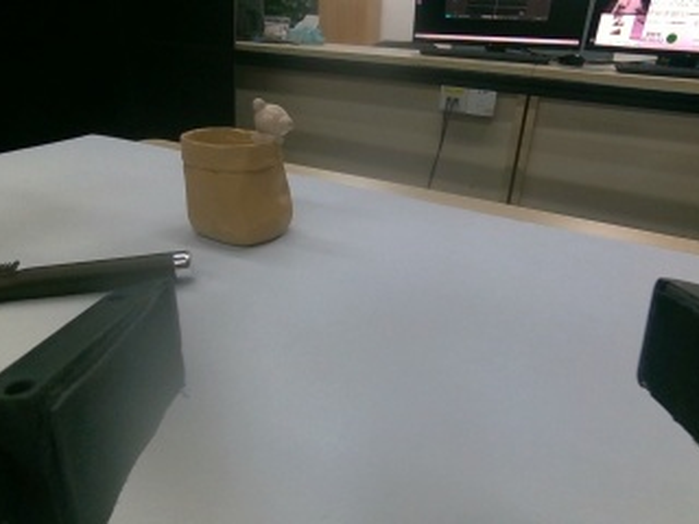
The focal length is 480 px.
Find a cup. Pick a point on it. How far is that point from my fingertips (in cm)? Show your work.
Where the fingertips would meet: at (403, 289), depth ≈ 11.2 cm
Cup: at (239, 201), depth ≈ 35.3 cm
Forward = object depth - fingertip depth = 35.3 - 11.2 = 24.1 cm
Right of the fingertips ≈ -10.3 cm
Down from the fingertips ≈ -5.1 cm
Total distance = √(forward² + right² + down²) = √(24.1² + (-10.3)² + (-5.1)²) = 26.7 cm
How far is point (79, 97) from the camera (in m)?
1.11
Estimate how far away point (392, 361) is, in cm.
25.5
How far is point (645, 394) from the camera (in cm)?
23.9
